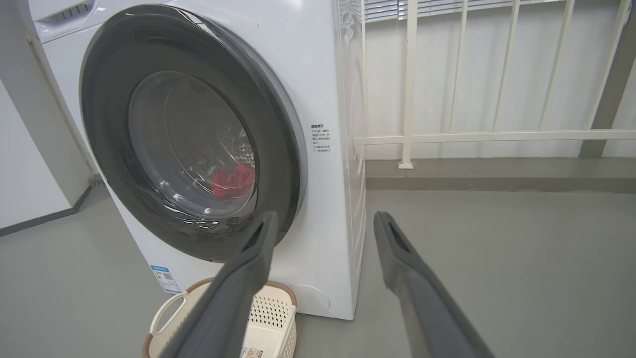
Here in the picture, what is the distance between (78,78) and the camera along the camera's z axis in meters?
0.471

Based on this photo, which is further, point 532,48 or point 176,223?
point 532,48

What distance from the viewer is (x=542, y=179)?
106.9 centimetres

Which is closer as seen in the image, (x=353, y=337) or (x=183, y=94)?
(x=183, y=94)

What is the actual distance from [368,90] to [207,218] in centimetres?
109.9

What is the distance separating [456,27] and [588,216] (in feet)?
3.194

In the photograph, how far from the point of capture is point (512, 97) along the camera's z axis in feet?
3.723

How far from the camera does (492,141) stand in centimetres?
120.0

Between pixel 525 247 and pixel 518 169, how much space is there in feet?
1.858

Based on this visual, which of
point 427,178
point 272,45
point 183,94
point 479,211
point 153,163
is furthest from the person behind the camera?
point 427,178

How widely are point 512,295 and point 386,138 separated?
92.0 centimetres

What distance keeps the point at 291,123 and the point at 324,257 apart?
0.962 feet

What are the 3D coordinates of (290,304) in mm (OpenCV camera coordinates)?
(-60, 246, 568)

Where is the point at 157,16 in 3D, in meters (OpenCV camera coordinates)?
(-0.228, -0.262, 0.336)

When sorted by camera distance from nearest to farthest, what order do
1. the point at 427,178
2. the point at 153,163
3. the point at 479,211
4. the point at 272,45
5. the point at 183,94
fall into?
1. the point at 272,45
2. the point at 183,94
3. the point at 153,163
4. the point at 479,211
5. the point at 427,178

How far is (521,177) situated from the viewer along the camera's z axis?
1.092 metres

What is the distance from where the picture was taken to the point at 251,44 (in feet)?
1.205

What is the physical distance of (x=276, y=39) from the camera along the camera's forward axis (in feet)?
1.166

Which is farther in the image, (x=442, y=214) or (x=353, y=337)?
(x=442, y=214)

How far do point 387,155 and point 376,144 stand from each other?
133 mm

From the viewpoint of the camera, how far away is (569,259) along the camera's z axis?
72.2 cm

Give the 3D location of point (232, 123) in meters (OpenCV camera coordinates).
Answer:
(-0.171, -0.154, 0.491)

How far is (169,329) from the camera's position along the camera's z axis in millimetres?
539
